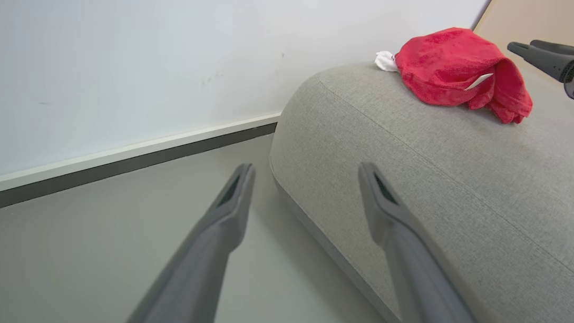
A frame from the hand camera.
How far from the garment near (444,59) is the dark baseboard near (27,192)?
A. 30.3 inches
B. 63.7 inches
A
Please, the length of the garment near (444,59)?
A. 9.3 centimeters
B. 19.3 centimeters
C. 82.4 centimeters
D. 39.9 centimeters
B
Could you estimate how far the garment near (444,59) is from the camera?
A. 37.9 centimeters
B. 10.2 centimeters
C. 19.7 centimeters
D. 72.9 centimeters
A
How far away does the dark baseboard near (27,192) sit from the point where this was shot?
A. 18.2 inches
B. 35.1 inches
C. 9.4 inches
A
